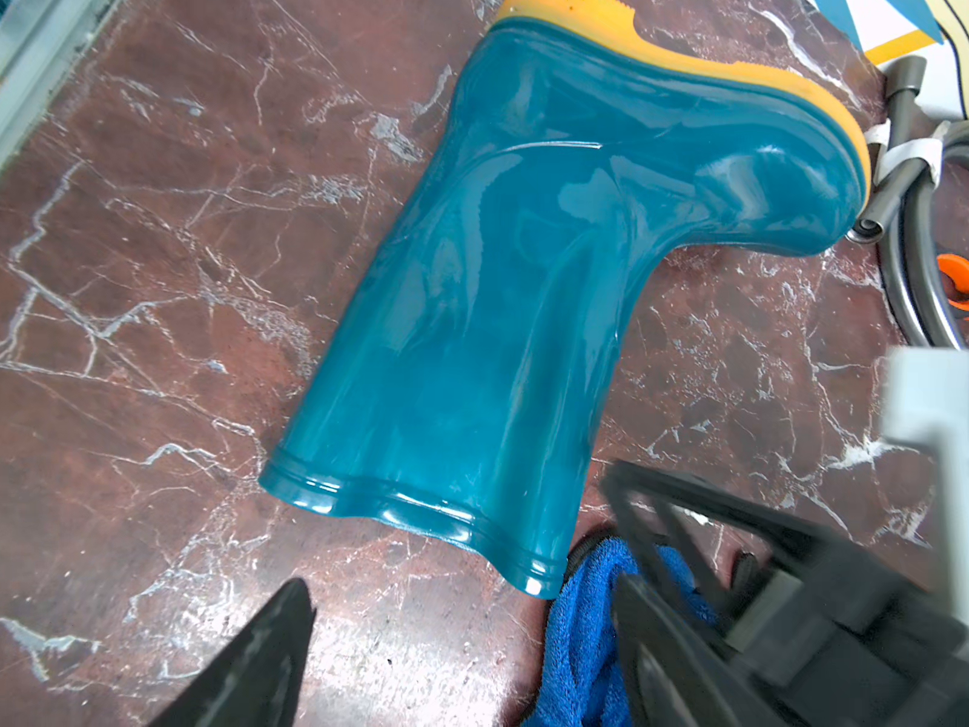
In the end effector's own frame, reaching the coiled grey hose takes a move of 35.6 cm right, 0.8 cm up and 25.8 cm forward.
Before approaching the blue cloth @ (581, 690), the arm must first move 6.6 cm right and 16.1 cm down.
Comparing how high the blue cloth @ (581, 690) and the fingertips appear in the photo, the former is lower.
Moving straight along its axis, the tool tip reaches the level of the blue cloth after 6.0 cm.
